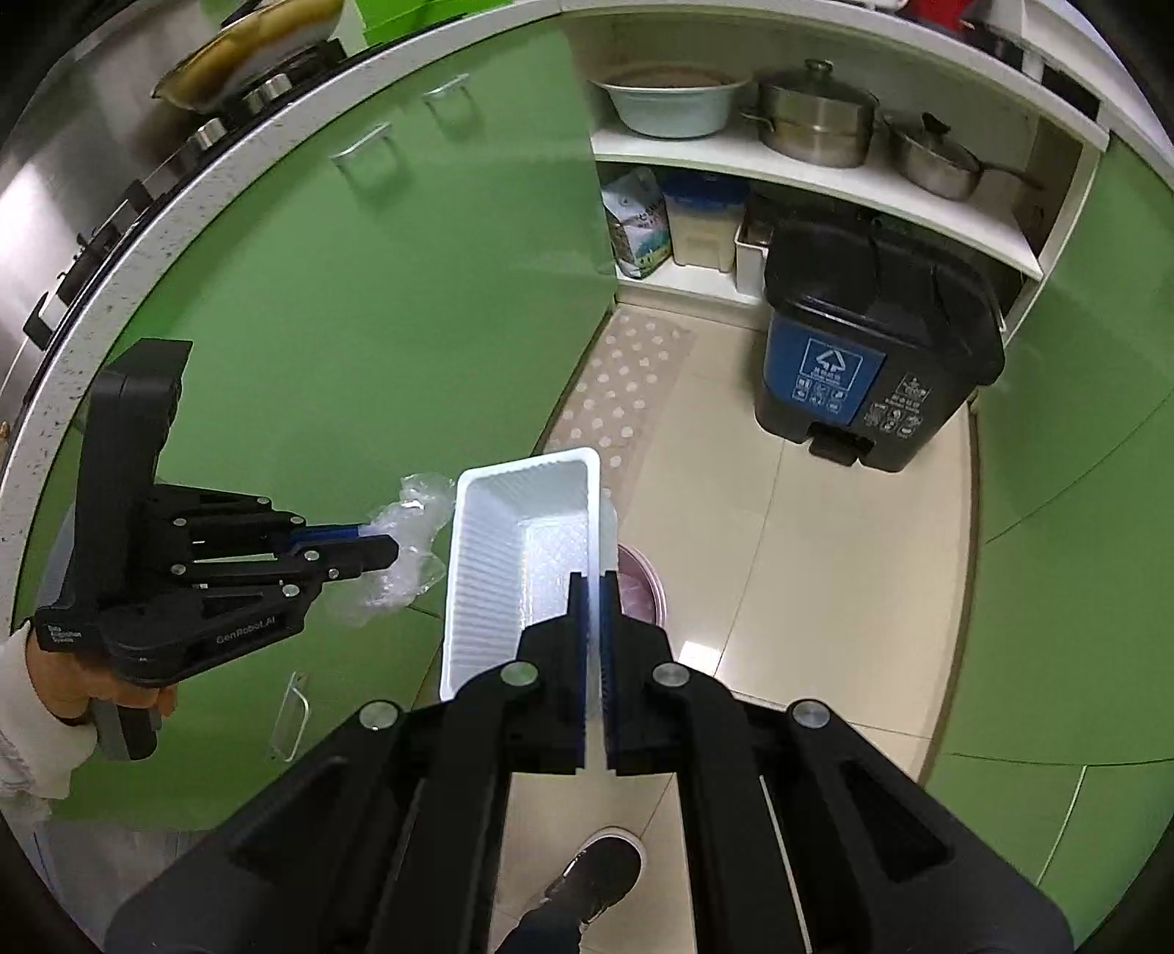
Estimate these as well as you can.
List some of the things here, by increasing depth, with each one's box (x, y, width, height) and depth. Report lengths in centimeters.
1. black trash bin: [756, 214, 248, 258]; 50.5 cm
2. plastic storage container: [735, 213, 38, 85]; 80.3 cm
3. plastic storage container: [662, 171, 87, 101]; 80.5 cm
4. food bag: [602, 167, 69, 111]; 85.5 cm
5. polka dot floor mat: [545, 304, 149, 214]; 95.6 cm

